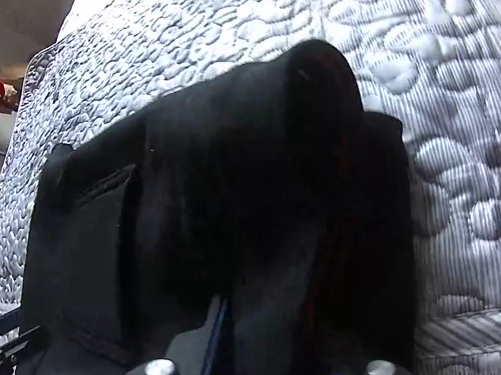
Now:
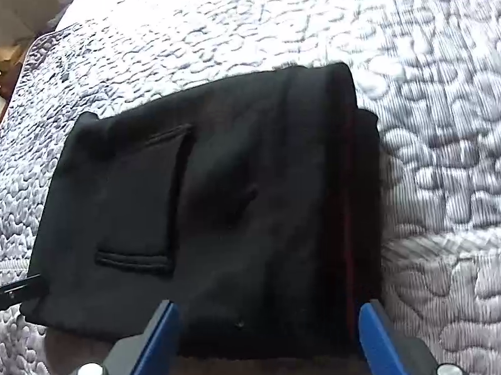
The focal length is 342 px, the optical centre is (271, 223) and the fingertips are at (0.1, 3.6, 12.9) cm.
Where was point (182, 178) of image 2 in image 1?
[133, 235]
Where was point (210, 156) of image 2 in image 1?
[159, 205]
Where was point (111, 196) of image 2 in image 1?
[68, 257]
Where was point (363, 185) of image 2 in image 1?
[372, 231]
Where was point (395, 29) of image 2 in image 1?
out of view
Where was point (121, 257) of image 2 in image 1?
[83, 335]
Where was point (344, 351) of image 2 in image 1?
out of view
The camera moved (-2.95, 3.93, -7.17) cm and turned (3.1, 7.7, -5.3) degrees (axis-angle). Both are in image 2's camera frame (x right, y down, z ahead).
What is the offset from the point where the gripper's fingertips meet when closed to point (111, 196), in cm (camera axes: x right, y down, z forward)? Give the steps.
Match in image 1: (68, 257)
Lens distortion: too large to triangulate
Estimated depth ≈ 24.1 cm
Right of the camera ≈ -12.2 cm
Down from the camera ≈ -2.0 cm
From the fingertips = (right, down, depth) − fingertips = (-12.2, -2.0, 24.1) − (0.1, 3.6, 12.9) = (-12.3, -5.6, 11.2) cm
Between the fingers? no
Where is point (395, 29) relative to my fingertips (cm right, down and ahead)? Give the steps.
Match in image 1: out of view, so can't triangulate
Estimated depth ≈ 23.1 cm
Right of the camera ≈ 10.0 cm
Down from the camera ≈ -15.7 cm
From the fingertips = (right, down, depth) − fingertips = (10.0, -15.7, 23.1) − (0.1, 3.6, 12.9) = (9.9, -19.3, 10.2) cm
Between the fingers? no
